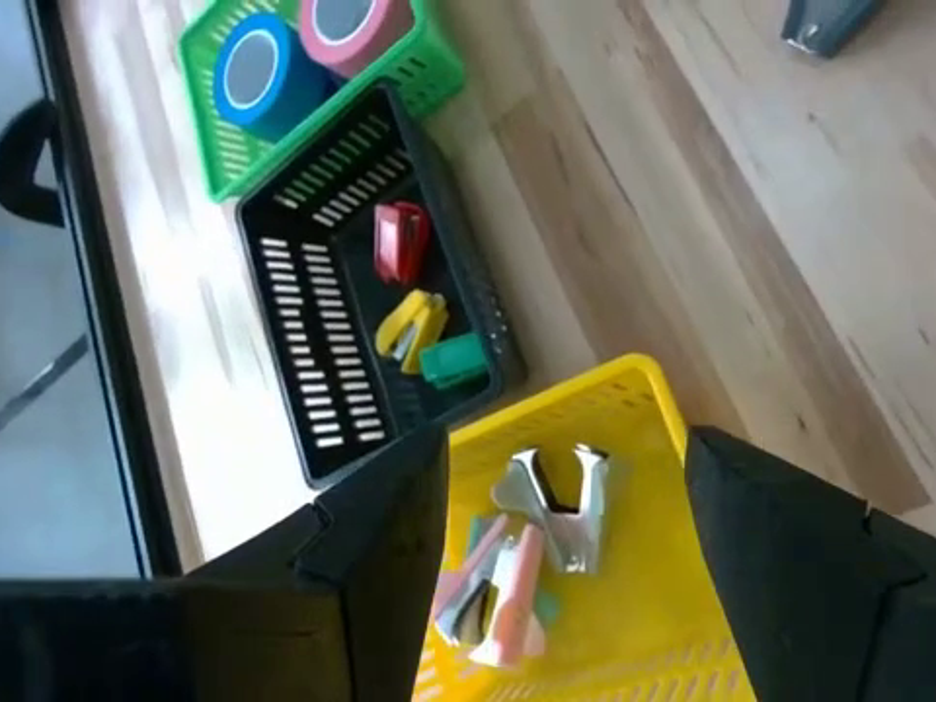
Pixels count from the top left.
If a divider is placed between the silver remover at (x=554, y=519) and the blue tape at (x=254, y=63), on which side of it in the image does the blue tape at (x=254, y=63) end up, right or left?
left
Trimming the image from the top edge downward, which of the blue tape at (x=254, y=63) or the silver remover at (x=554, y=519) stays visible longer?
the silver remover
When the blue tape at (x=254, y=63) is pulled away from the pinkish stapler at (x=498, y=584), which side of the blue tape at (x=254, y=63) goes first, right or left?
left
